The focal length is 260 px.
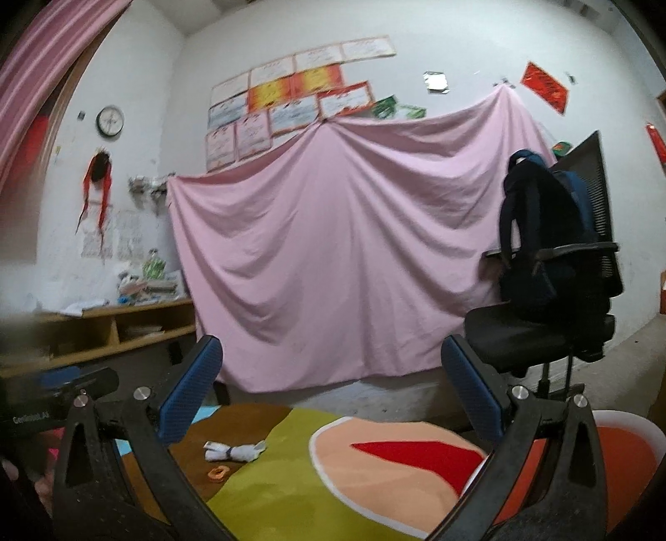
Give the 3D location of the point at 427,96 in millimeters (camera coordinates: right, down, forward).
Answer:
(488, -834, 992)

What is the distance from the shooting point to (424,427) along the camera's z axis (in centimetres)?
26.9

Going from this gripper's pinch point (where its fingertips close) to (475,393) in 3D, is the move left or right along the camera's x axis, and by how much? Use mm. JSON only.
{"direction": "right", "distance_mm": 52}

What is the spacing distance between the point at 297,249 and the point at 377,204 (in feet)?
1.262

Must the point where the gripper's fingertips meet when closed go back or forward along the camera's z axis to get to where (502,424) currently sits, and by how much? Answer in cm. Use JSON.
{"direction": "back", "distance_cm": 7.5}

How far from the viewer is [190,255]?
44.37 inches

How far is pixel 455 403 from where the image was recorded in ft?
3.080

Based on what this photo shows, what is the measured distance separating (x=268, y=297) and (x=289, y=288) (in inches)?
3.99

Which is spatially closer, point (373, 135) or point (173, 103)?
point (373, 135)

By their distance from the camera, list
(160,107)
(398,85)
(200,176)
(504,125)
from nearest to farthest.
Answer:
(504,125) → (398,85) → (200,176) → (160,107)

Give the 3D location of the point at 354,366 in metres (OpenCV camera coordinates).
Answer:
(0.111, 0.436, 1.042)

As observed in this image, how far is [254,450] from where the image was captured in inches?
9.22

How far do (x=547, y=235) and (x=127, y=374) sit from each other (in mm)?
1736

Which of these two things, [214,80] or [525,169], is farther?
[214,80]

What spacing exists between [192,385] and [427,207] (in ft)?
3.456

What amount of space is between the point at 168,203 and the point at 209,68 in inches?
44.36

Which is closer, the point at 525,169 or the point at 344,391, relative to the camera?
the point at 525,169

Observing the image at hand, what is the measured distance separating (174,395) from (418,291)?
3.298 ft

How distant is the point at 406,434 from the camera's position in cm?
25.4

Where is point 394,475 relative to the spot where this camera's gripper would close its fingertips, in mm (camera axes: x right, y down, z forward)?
(63, 168, 50)

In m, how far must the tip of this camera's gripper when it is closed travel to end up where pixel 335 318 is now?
0.938

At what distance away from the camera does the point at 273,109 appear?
116.7 centimetres

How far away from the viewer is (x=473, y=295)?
0.895m

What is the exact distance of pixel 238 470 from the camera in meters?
0.208

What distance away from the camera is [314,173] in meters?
1.090

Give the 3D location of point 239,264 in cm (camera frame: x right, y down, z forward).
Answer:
(-40.0, -0.1, 109.2)

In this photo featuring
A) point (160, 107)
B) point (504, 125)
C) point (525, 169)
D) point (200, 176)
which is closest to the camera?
point (525, 169)
